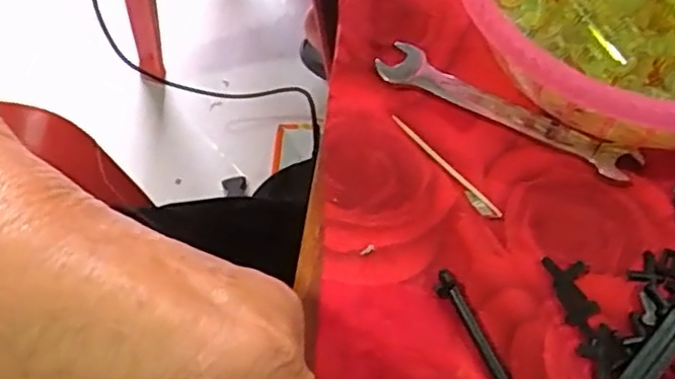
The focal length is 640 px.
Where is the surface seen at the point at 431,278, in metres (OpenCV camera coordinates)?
(0.036, 0.034, 0.244)

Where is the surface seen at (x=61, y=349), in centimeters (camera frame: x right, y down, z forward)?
(-5.3, 3.1, 12.3)

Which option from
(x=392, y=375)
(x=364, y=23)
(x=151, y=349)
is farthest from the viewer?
(x=364, y=23)

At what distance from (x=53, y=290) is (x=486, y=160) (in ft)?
0.626

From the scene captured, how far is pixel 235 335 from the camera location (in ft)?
0.435

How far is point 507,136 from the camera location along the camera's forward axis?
0.901ft

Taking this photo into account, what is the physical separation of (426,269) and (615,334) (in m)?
0.072

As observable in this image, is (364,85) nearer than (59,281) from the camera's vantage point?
No

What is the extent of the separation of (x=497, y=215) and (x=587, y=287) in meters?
0.043

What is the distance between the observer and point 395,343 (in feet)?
0.756

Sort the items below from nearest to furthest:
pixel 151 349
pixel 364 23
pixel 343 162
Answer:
pixel 151 349, pixel 343 162, pixel 364 23

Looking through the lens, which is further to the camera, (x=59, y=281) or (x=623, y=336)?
(x=623, y=336)

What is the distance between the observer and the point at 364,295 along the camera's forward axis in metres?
0.241

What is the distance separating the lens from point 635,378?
0.730 ft

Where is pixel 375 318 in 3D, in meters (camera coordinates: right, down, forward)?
(0.014, 0.048, 0.236)

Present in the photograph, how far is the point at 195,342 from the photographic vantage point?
0.421 feet

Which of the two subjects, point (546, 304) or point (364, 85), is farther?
point (364, 85)

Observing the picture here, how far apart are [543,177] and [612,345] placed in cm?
7.0

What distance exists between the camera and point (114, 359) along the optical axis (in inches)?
4.89

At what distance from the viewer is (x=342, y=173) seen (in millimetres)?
264

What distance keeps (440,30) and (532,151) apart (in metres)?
0.073

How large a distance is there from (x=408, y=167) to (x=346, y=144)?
0.028m

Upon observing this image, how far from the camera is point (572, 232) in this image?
0.819 feet
